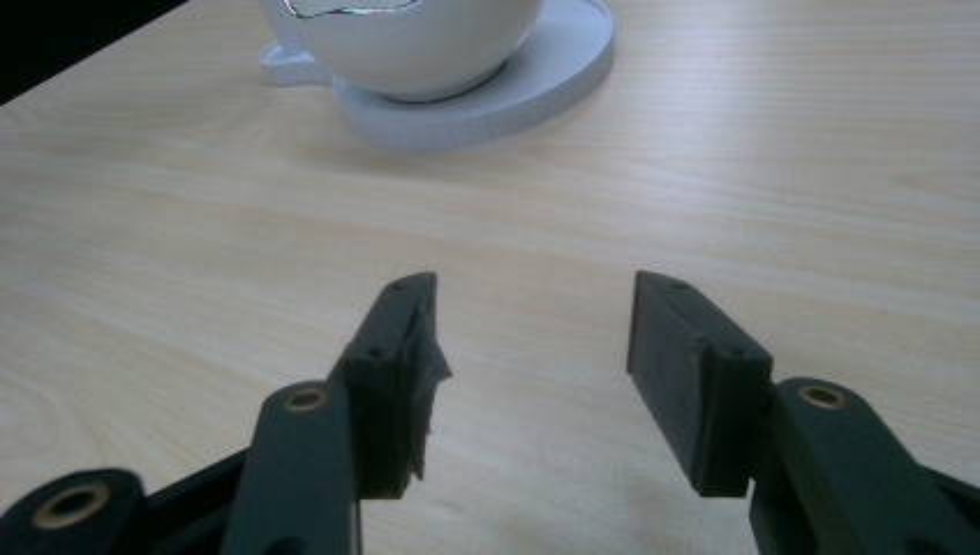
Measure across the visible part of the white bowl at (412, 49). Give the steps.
Physical size ≈ 9.4 cm
Edge pixels: (308, 50), (511, 50)
Size in the image = 511 - 308 = 203 px
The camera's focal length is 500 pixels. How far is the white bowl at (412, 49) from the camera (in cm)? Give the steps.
Distance = focal length * physical size / size in the image = 500 * 9.4 / 203 = 23.2 cm
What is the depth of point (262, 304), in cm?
21.0
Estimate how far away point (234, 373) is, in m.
0.19
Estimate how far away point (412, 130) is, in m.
0.25
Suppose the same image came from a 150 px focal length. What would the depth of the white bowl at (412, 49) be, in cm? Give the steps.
Distance = focal length * physical size / size in the image = 150 * 9.4 / 203 = 6.9 cm
